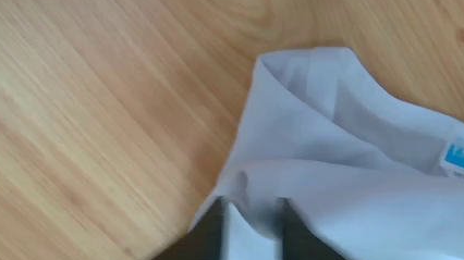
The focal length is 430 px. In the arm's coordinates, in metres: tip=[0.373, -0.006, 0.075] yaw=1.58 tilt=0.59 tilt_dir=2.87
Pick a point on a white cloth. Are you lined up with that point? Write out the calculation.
White cloth: pixel (328, 143)
Spot straight below the gripper: (235, 174)
Error right in the image ~ 0.046 m
Error up in the image ~ 0.009 m
Image right, in the arm's axes = (cos(yaw), sin(yaw)) = (cos(1.58), sin(1.58)) = (-0.009, 1.000)
Image up, in the arm's axes = (-sin(yaw), cos(yaw)) = (-1.000, -0.009)
Move = error right * image right + error up * image up = 0.046 * (-0.009, 1.000) + 0.009 * (-1.000, -0.009) = (-0.009, 0.046) m
Target = tip + move = (0.373, -0.006) + (-0.009, 0.046) = (0.364, 0.040) m
Length of the move = sqrt((-0.009)**2 + 0.046**2) = 0.047 m
Lined up (within 0.02 m)? 0.047 >= 0.02, so no
